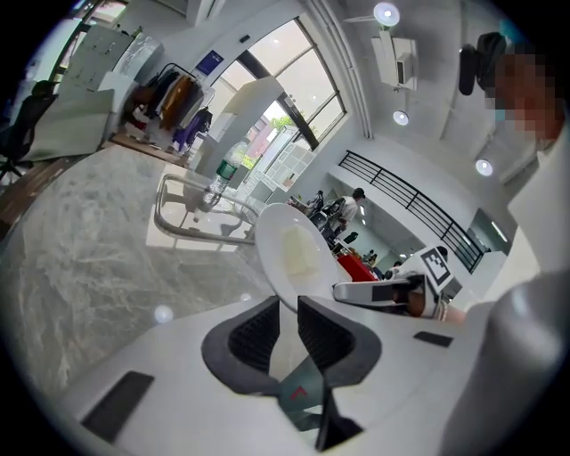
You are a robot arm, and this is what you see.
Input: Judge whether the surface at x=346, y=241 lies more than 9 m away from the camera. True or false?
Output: false
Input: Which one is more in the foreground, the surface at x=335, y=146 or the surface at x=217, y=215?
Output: the surface at x=217, y=215
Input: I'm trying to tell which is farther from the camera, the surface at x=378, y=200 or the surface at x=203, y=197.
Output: the surface at x=378, y=200
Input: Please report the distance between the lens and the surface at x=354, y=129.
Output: 4.3 m
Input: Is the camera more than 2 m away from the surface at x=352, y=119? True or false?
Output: true
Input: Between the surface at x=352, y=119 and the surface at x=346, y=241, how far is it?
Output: 4.5 m
